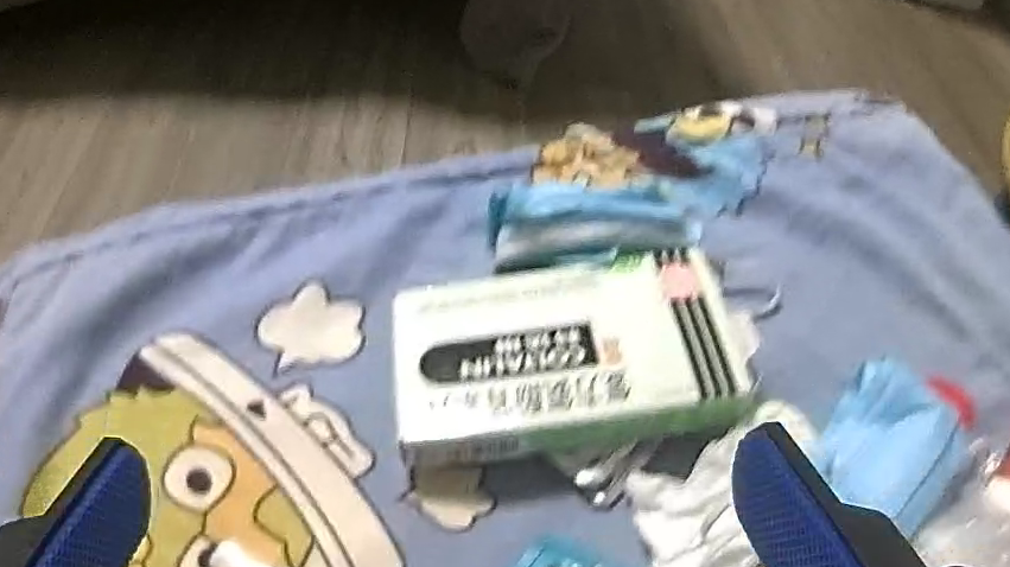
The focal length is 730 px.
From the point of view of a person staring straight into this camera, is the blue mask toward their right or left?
left
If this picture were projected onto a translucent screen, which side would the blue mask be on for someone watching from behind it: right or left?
left
